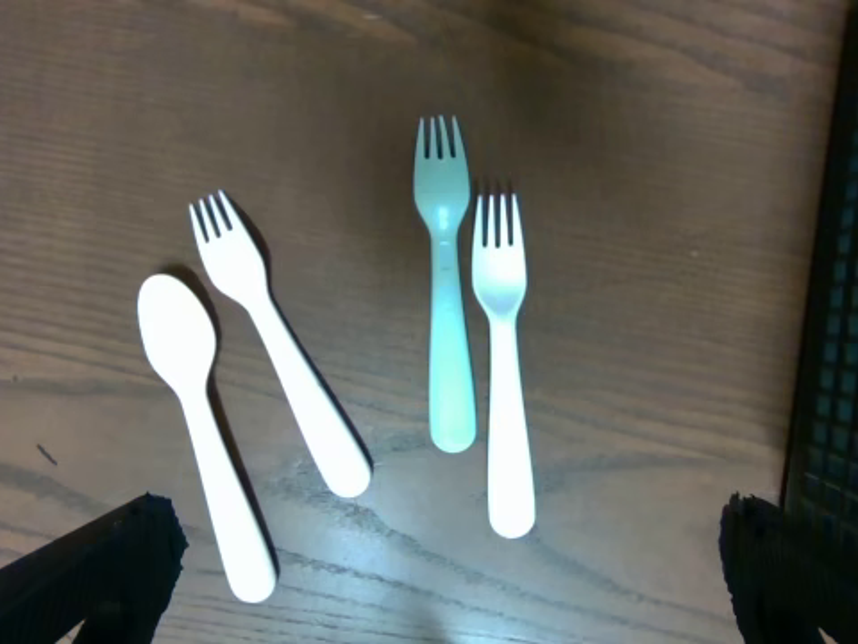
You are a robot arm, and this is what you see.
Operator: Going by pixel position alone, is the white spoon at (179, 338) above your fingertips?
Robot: Yes.
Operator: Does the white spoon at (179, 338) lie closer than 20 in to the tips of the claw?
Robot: Yes.
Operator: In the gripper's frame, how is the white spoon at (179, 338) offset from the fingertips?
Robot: 12.5 cm left, 5.5 cm down and 17.1 cm forward.
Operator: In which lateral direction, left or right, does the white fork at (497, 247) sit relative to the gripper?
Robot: Right.
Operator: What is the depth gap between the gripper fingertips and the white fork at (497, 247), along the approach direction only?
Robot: 19.3 cm.
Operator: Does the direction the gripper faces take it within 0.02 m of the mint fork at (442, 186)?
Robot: Yes.
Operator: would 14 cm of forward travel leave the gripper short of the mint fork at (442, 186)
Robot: Yes.
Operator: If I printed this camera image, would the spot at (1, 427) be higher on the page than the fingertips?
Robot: Yes.
